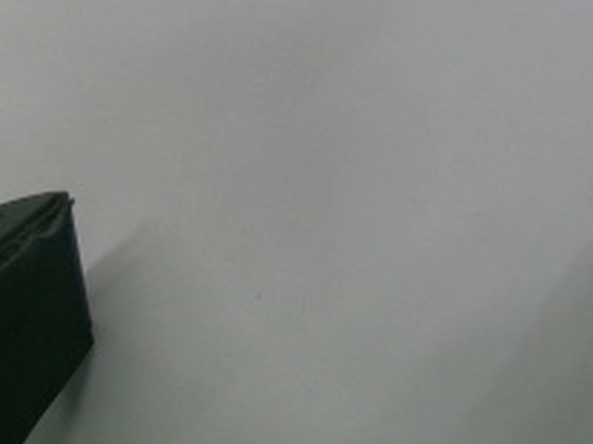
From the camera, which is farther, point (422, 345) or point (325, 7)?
point (325, 7)

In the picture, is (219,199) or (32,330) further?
(219,199)

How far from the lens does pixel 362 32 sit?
118 mm

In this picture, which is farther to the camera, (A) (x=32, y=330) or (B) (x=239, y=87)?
(B) (x=239, y=87)

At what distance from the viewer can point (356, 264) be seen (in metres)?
0.100

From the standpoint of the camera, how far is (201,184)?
107 mm

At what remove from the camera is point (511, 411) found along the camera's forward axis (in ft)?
0.293

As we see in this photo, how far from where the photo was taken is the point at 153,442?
0.092 meters

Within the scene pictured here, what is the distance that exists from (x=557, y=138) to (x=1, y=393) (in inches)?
3.63

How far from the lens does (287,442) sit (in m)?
0.090

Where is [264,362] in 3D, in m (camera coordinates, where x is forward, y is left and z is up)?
(0.095, 0.005, -0.021)

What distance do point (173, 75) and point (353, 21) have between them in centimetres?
3.6

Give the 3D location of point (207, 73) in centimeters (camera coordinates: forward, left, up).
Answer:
(11.6, 1.6, 2.7)

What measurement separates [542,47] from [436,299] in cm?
5.4

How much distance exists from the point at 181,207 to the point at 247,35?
3.7 cm

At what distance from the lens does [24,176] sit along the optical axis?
0.111 metres

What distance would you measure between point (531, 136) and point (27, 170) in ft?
0.288

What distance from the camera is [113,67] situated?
11.8 centimetres

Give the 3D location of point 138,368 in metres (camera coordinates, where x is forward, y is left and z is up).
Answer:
(0.096, 0.024, -0.022)

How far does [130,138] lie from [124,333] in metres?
0.035

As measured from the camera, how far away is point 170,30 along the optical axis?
0.121 meters
